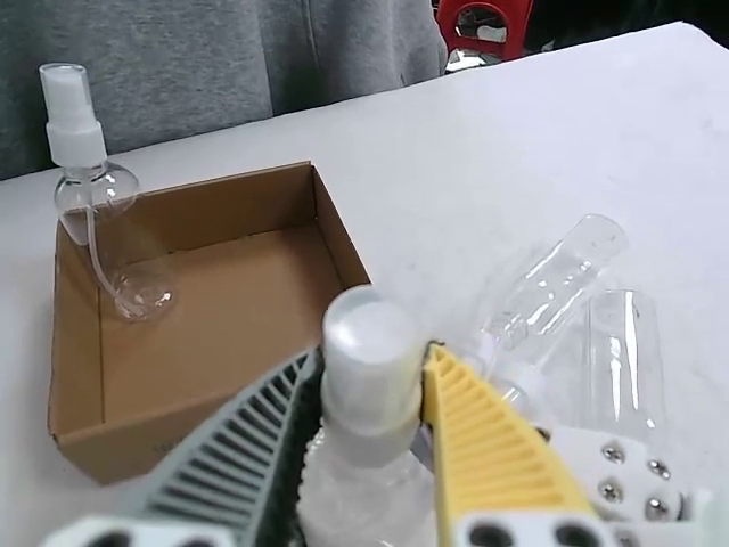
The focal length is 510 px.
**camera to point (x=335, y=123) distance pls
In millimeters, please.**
Approx. 516 mm.

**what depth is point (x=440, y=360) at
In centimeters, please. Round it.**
Approx. 13 cm.

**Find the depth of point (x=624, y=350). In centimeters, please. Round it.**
Approx. 34 cm.

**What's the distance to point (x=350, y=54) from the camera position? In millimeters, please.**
Approx. 520 mm.

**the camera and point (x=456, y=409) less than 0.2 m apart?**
Yes.

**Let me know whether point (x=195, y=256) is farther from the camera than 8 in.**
Yes.

